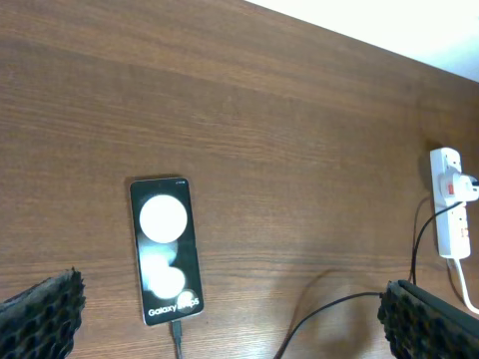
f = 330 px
The phone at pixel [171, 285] lies roughly 309mm from the fingertips.
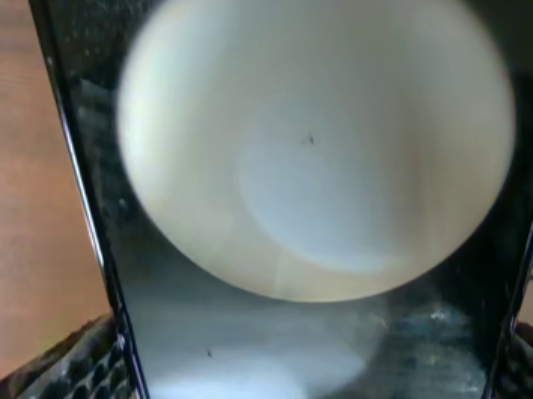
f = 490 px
The phone lies roughly 12mm from the fingertips.
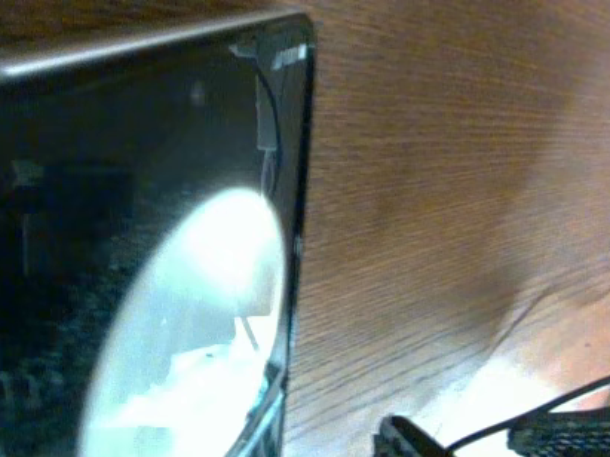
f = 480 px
The phone lies roughly 61mm from the fingertips.
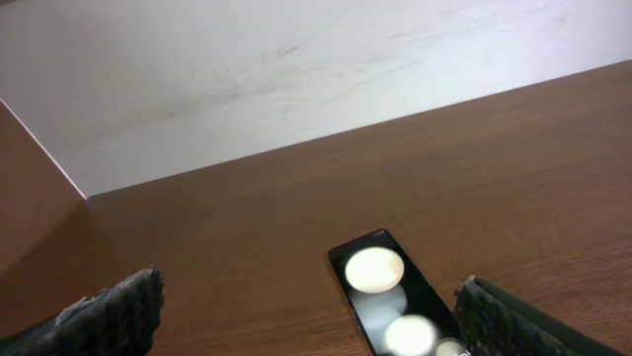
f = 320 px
The small black glossy smartphone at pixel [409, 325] lies roughly 198mm from the fingertips.
